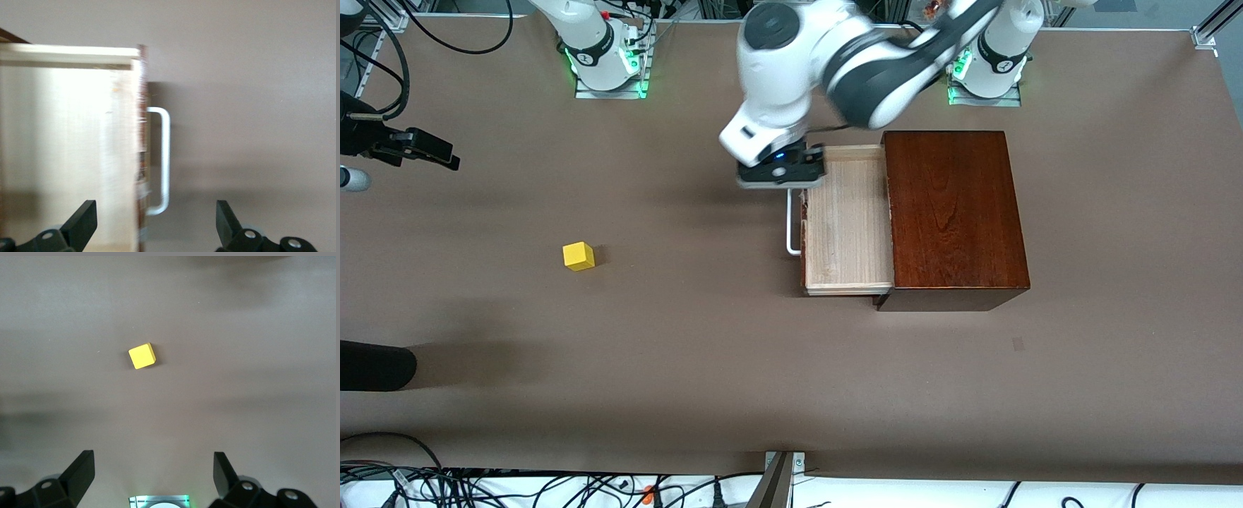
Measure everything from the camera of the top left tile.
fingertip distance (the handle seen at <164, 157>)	29 centimeters
